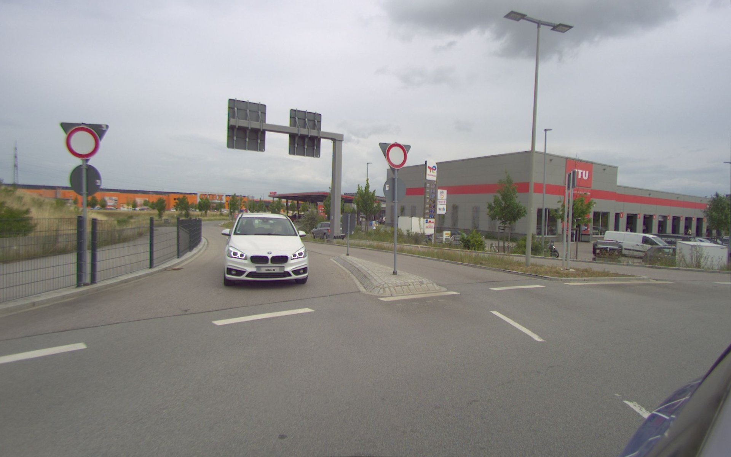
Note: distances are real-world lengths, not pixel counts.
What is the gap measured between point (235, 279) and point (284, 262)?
1.09 m

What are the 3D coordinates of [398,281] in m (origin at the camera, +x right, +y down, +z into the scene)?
(0.80, 1.16, 7.89)

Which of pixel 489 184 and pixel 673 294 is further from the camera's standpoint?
pixel 489 184

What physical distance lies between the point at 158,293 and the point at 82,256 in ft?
25.9

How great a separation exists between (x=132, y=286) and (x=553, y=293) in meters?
8.50

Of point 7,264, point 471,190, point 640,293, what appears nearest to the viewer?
point 640,293

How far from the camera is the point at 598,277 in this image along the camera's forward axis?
10.3 m

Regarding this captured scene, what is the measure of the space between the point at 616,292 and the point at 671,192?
64.8 metres

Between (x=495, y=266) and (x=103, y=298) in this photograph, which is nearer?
(x=103, y=298)

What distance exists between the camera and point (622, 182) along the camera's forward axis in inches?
1932

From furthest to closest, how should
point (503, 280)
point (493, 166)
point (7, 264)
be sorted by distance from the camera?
1. point (493, 166)
2. point (7, 264)
3. point (503, 280)

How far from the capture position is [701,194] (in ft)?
207

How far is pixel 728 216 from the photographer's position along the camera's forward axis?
29473mm

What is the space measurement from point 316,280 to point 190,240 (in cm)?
805

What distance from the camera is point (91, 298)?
651cm

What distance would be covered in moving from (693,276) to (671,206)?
58.9 metres

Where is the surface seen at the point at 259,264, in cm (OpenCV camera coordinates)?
(-195, 75, 730)

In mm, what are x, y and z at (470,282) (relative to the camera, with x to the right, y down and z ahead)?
(2649, 1358, 9163)

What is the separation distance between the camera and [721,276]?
1189 cm

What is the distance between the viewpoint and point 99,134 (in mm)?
7246

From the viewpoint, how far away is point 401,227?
38046 millimetres

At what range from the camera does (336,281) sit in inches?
341

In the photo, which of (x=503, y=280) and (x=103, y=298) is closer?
(x=103, y=298)
